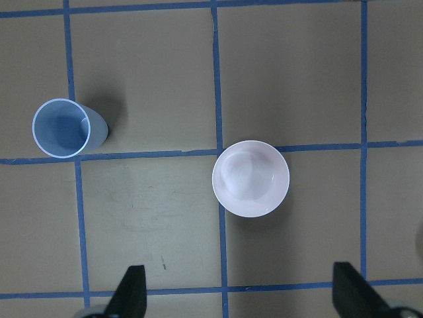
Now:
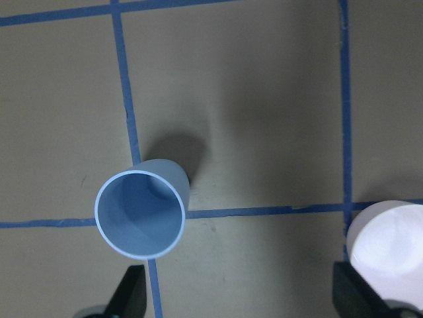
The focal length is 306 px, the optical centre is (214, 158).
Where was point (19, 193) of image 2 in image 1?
out of view
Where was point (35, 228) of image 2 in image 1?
out of view
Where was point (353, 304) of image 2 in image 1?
on the gripper
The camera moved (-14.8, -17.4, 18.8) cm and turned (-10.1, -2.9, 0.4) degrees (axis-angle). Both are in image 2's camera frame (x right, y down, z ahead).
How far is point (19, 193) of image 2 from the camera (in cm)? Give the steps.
Same point in image 1: out of view, so can't triangulate
Estimated depth ~ 33.1 cm
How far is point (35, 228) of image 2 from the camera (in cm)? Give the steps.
Same point in image 1: out of view, so can't triangulate
Estimated depth ~ 33.9 cm
